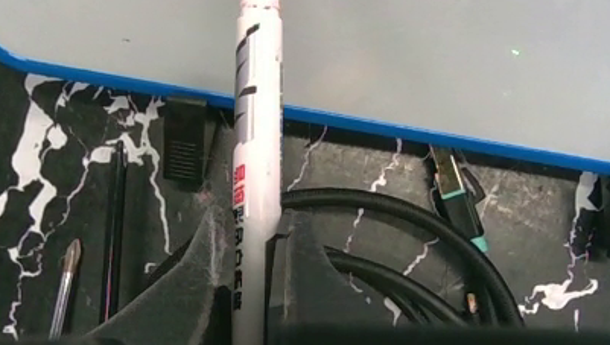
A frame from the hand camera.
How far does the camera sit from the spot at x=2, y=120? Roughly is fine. ~9 inches.
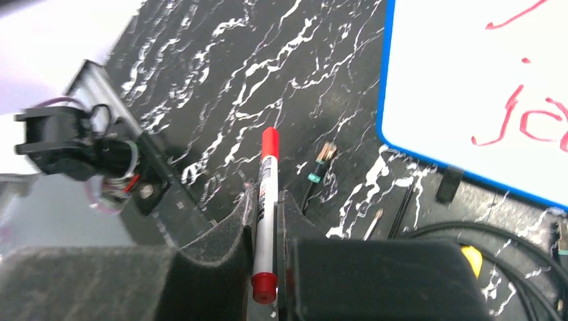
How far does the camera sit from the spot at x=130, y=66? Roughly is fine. ~21 inches.
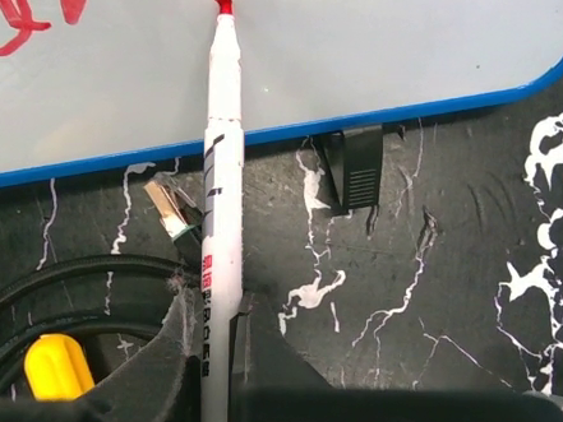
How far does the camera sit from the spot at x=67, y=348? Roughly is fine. ~7 inches.
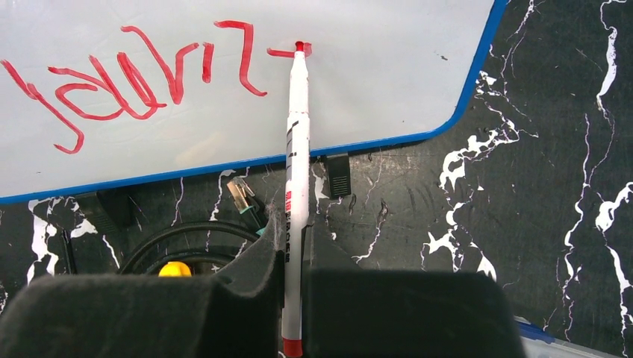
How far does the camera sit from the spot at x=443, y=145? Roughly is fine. ~9 inches.
